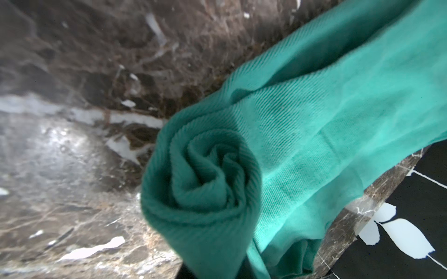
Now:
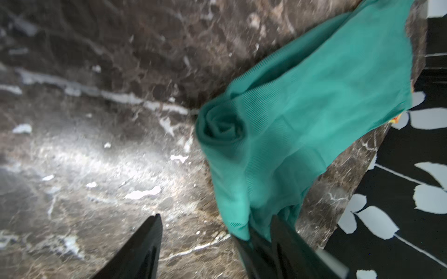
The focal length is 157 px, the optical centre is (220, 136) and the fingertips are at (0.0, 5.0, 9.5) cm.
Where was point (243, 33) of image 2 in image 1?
out of view
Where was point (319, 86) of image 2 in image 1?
[386, 81]
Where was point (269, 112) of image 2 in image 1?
[305, 127]
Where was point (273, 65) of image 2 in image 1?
[319, 38]
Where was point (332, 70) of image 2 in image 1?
[412, 54]
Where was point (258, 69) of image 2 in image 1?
[292, 46]
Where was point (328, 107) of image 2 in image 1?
[392, 113]
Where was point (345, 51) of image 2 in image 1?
[441, 22]
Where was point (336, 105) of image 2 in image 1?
[403, 110]
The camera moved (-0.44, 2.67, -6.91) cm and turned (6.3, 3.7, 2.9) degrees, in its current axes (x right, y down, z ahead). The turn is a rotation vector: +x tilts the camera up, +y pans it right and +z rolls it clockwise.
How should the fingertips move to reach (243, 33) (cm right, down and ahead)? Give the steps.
Match in image 1: out of view, so can't triangulate
Depth by eye ≈ 15.6 cm
Right of the camera ≈ 2.3 cm
Down from the camera ≈ -9.6 cm
From the fingertips = (right, down, depth) - fingertips = (2.3, -9.6, 15.6) - (0.0, 5.0, 9.5) = (2.3, -14.6, 6.1) cm
Is that point where the fingertips would close? no
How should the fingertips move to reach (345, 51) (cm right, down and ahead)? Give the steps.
Match in image 1: (441, 22)
Lens distortion: small, but non-square pixels can throw off triangulation
Depth by eye ≈ 21.3 cm
Right of the camera ≈ 17.1 cm
Down from the camera ≈ -10.9 cm
From the fingertips = (right, down, depth) - fingertips = (17.1, -10.9, 21.3) - (0.0, 5.0, 9.5) = (17.1, -15.9, 11.8) cm
Is that point where the fingertips would close? no
